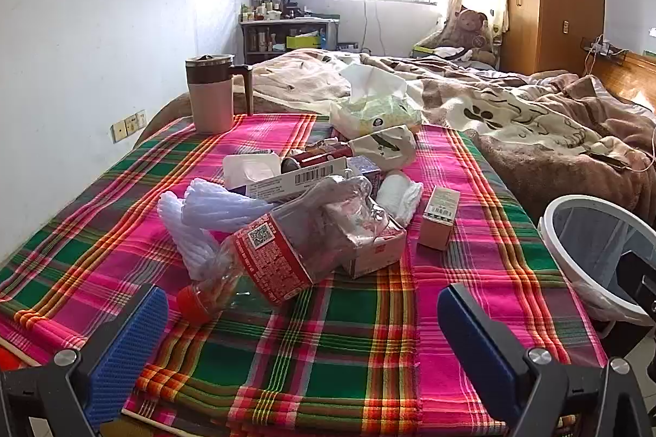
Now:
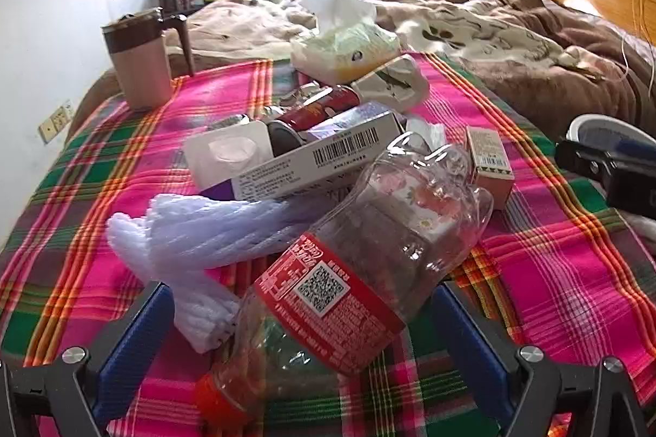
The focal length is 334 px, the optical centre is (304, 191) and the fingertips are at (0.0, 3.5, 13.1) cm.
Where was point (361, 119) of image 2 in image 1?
[340, 163]
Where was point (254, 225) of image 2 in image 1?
[248, 212]
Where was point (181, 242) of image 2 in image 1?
[201, 208]
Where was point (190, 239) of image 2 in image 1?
[207, 207]
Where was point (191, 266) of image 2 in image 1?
[203, 225]
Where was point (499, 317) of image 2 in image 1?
[400, 315]
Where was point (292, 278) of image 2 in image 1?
[249, 229]
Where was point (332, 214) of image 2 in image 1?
[284, 205]
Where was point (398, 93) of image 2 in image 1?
[387, 153]
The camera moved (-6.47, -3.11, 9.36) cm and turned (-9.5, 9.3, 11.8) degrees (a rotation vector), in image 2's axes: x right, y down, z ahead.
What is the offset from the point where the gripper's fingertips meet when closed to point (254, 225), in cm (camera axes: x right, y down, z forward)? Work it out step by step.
Same point in image 1: (248, 212)
Lens distortion: small
Corrected for the turn = (248, 212) rotated by (9.5, -9.3, -11.8) degrees = (190, 174)
Parallax in x = 190 - 254 = -64 px
Pixels from centre = 190 - 304 = -114 px
Depth = (focal length * move right - pixels from centre * move ahead) / parallax = (334 * (-6.47) - (-114) * 9.36) / (-64) = (-2160.98 - (-1067.04)) / (-64) = -1093.94 / (-64) = 17.1 cm
Right of the camera = (x - centre x) * depth / focal length = (254 - 304) * 17.1 / 334 = -2.6 cm
Down from the camera = (y - centre y) * depth / focal length = (225 - 191) * 17.1 / 334 = 1.7 cm
Offset = (right, down, depth) - fingertips = (-2.6, 1.7, 17.1) - (0.0, 3.5, 13.1) = (-2.6, -1.8, 4.0) cm
Between the fingers? no
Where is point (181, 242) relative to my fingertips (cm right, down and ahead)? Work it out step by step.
Same point in image 1: (201, 208)
Lens distortion: small
Corrected for the turn = (201, 208) rotated by (9.5, -9.3, -11.8) degrees = (139, 180)
Parallax in y = 180 - 242 = -62 px
Pixels from centre = 180 - 191 = -11 px
Depth = (focal length * move down - pixels from centre * move ahead) / parallax = (334 * (-3.11) - (-11) * 9.36) / (-62) = (-1038.74 - (-102.96)) / (-62) = -935.78 / (-62) = 15.1 cm
Right of the camera ~ -5.9 cm
Down from the camera ~ 2.4 cm
Offset = (right, down, depth) - fingertips = (-5.9, 2.4, 15.1) - (0.0, 3.5, 13.1) = (-5.9, -1.1, 2.0) cm
Between the fingers? no
